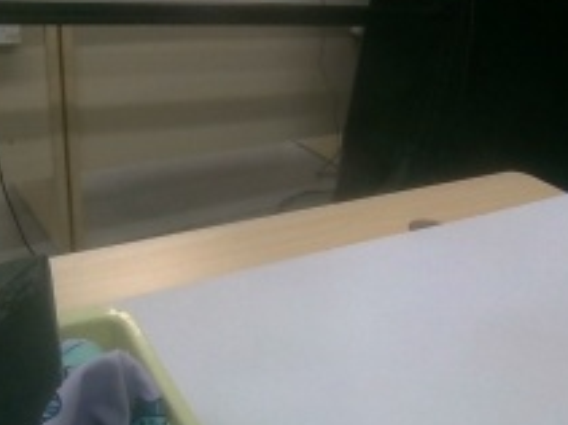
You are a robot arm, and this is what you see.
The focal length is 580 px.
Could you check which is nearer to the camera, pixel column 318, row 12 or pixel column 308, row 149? Pixel column 318, row 12 is closer to the camera.
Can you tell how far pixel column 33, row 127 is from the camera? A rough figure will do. 4 ft.
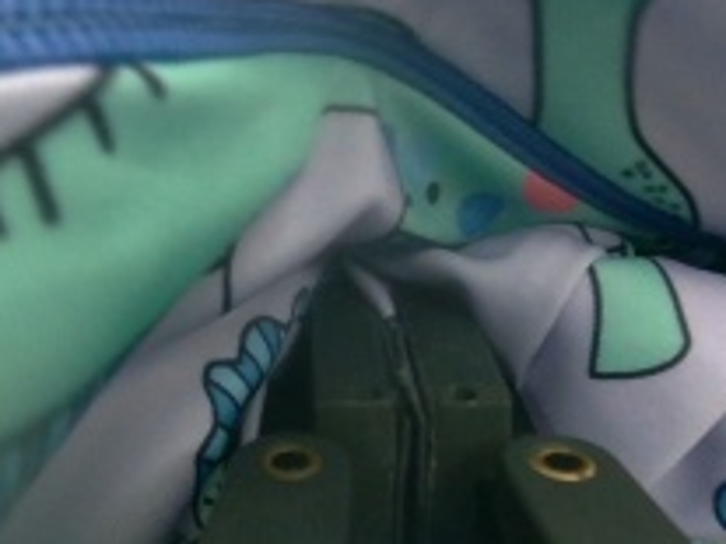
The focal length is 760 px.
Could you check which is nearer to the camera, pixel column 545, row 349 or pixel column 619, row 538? Pixel column 619, row 538 is closer to the camera.
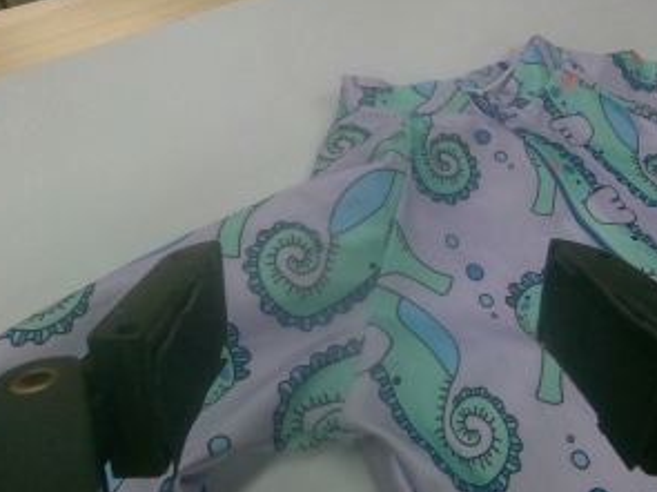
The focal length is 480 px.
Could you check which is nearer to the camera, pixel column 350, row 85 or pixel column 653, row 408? Pixel column 653, row 408 is closer to the camera.
